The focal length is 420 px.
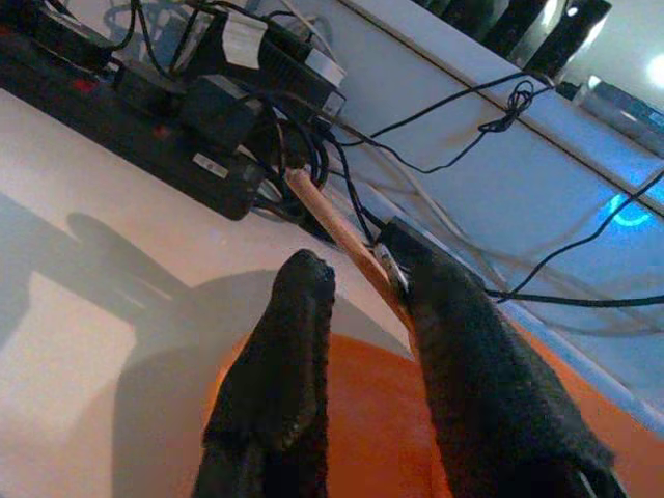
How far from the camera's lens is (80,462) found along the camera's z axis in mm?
115

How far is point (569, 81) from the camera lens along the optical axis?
0.48m

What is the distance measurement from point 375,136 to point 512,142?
0.16 metres

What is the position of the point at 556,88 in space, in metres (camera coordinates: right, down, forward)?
(0.233, -0.169, 0.435)

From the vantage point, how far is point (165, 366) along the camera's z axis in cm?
15.9

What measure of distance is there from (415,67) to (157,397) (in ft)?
1.53

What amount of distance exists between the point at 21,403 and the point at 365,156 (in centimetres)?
45.0

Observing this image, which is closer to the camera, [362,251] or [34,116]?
[362,251]

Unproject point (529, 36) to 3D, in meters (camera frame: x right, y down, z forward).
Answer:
(0.230, -0.250, 0.486)

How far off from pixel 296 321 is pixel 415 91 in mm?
480

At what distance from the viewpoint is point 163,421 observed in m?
0.14

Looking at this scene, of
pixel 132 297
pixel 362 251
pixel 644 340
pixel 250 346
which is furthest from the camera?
pixel 644 340

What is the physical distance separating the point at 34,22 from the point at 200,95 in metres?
0.12

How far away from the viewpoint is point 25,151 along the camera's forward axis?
0.729 ft

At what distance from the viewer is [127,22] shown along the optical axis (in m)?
0.47

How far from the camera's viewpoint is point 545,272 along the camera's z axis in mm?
450

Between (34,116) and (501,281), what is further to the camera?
(501,281)

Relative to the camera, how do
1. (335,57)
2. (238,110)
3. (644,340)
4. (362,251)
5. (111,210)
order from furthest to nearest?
(335,57)
(644,340)
(238,110)
(111,210)
(362,251)

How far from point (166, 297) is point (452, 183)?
1.234 feet

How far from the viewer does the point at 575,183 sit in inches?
17.12

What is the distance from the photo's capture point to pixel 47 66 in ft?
0.86

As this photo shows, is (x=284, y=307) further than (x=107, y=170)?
No

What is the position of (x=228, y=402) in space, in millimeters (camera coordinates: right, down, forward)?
(-16, 23, 63)
